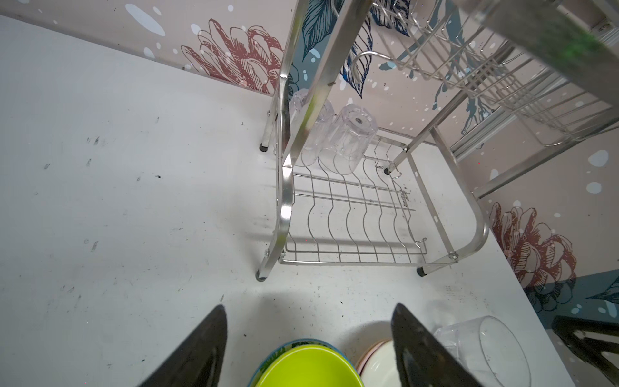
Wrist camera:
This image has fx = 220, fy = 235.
<question>What's the left-right and up-down distance between where the gripper is pointing and the lime bowl located at (308,369), in meters? No need to be exact. Answer in a sentence.</question>
<answer>The alignment correction needed for the lime bowl located at (308,369) in the end effector's frame is 0.00 metres to the right and 0.15 metres down.</answer>
<question>How far forward is the lime bowl located at (308,369), measured from the fingertips along where the gripper points, in meters? No need to be exact. Answer in a sentence.</question>
<answer>The forward offset of the lime bowl located at (308,369) from the gripper's fingertips along the gripper's axis is 0.05 metres.</answer>
